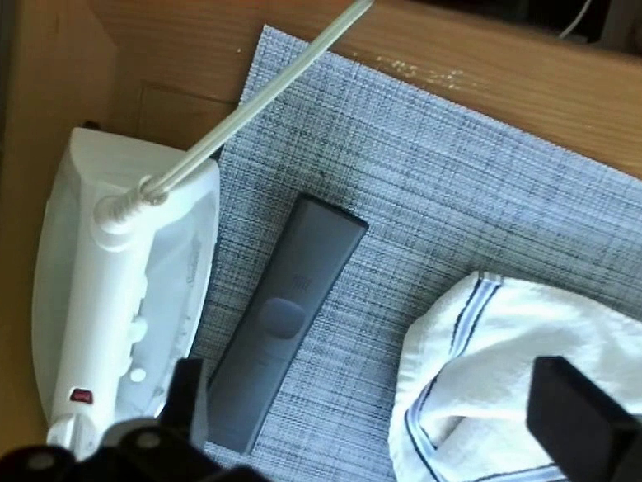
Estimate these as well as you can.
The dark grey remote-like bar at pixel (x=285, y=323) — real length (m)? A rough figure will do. Around 0.19 m.
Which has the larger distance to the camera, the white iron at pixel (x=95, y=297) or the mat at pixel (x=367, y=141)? The mat.
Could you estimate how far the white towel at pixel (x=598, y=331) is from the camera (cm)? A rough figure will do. Around 44 cm.
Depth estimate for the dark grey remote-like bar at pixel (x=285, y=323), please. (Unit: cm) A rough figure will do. Around 42 cm.
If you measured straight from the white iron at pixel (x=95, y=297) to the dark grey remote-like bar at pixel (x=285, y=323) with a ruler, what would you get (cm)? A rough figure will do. Around 16 cm.
